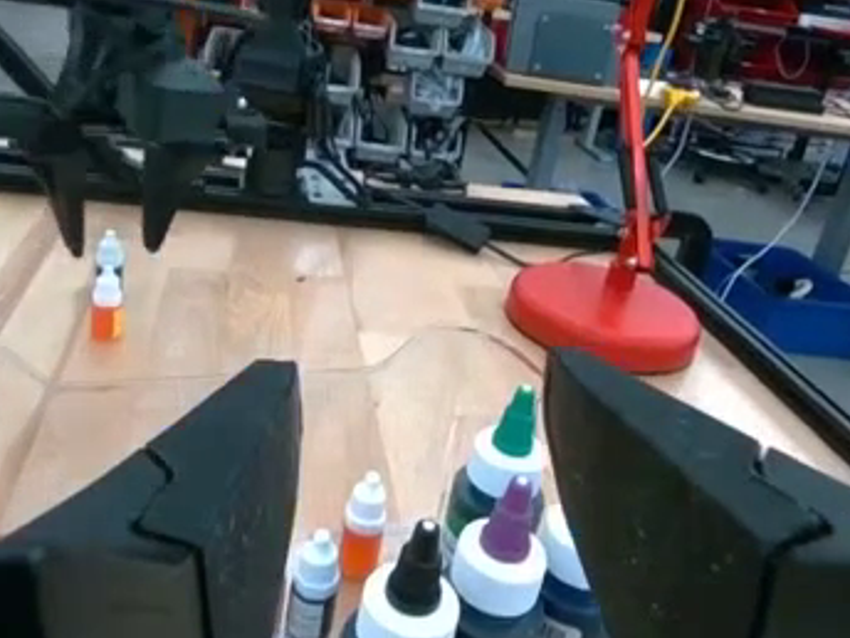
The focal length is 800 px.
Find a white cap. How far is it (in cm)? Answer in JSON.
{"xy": [319, 555], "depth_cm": 30.4}
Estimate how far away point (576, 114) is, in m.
3.195
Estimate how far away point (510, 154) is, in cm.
319.1
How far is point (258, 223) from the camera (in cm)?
73.7
